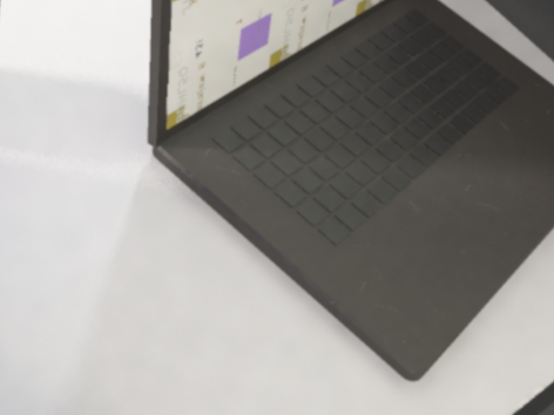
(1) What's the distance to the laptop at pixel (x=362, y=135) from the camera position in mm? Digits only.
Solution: 640
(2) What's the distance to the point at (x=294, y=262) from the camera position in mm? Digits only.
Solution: 548
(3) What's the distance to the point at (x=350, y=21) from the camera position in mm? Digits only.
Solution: 714
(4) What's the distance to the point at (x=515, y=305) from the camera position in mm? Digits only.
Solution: 599
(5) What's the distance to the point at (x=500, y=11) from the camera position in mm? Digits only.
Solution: 820
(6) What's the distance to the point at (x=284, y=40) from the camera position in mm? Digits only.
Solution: 642
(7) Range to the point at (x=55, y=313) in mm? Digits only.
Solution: 488
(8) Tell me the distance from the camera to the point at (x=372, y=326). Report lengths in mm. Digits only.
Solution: 535
